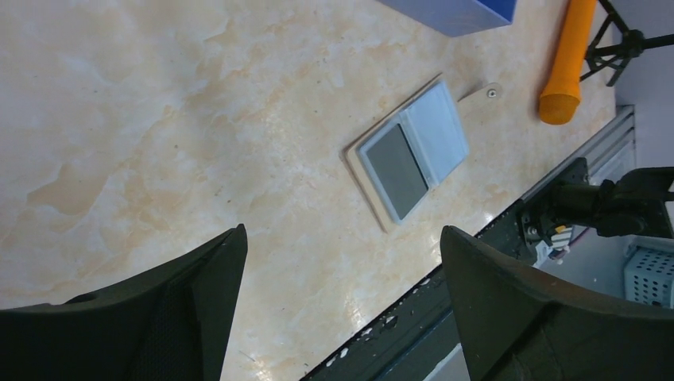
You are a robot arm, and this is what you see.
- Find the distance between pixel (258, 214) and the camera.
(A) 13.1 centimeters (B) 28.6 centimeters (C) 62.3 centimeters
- B
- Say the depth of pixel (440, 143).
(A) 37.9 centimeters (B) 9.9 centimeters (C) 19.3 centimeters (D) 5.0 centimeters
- A
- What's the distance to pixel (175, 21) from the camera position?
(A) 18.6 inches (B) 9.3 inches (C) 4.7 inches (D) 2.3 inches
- B
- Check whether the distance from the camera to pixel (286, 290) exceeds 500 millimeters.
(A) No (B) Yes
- A
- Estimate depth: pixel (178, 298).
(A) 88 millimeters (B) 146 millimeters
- A
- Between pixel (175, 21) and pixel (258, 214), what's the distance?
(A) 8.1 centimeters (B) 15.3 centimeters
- B
